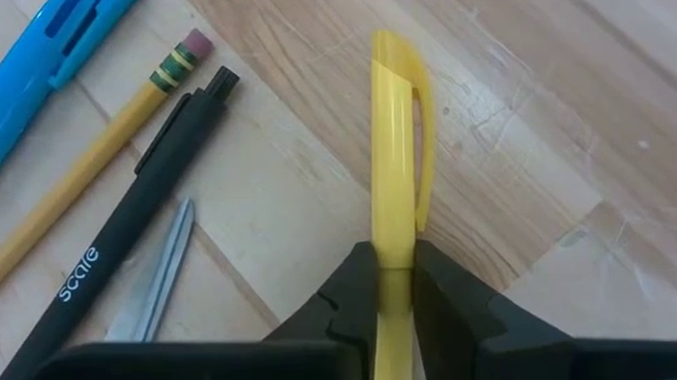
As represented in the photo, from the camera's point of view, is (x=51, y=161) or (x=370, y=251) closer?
(x=370, y=251)

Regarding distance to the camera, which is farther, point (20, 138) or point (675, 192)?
point (20, 138)

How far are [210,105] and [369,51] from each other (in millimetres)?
45

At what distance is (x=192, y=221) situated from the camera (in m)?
0.11

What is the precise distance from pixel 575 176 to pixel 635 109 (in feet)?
0.07

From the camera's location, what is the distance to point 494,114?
4.03 inches

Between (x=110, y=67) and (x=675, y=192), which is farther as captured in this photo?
(x=110, y=67)

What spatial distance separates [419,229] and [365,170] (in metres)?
0.02

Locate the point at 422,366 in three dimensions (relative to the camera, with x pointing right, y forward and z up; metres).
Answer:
(0.021, 0.100, -0.044)

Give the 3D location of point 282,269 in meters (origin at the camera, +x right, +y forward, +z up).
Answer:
(-0.015, 0.109, -0.021)

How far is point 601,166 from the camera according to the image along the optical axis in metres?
0.10

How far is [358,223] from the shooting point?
10.7 cm

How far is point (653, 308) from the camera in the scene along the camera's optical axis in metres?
0.10

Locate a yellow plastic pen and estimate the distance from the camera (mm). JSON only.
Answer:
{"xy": [394, 150], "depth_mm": 98}

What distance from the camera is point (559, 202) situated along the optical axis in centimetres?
9.9

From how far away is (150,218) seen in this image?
11.4 cm

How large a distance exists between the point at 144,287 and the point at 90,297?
0.58 inches

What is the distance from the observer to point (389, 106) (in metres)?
0.10
